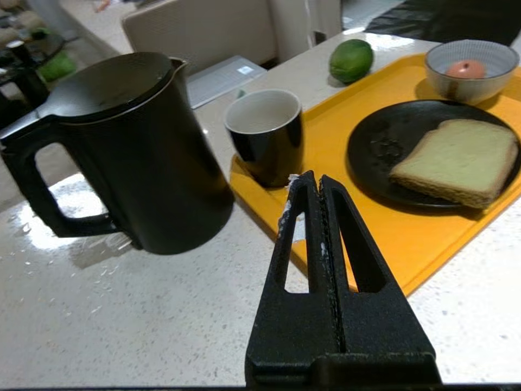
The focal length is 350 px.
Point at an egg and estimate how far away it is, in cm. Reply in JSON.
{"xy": [469, 68], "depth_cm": 49.6}
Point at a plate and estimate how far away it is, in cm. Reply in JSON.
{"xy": [389, 132], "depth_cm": 49.3}
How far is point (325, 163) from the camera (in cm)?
48.4
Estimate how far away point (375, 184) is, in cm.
42.0
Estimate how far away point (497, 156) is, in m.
0.399
